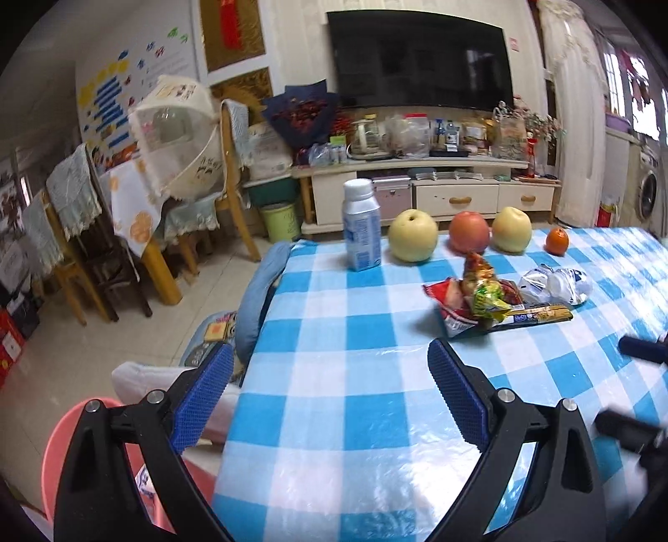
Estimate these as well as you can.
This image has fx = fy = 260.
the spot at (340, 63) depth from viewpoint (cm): 113.2
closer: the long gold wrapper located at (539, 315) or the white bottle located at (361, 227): long gold wrapper
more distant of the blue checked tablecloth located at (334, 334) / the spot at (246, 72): spot at (246, 72)
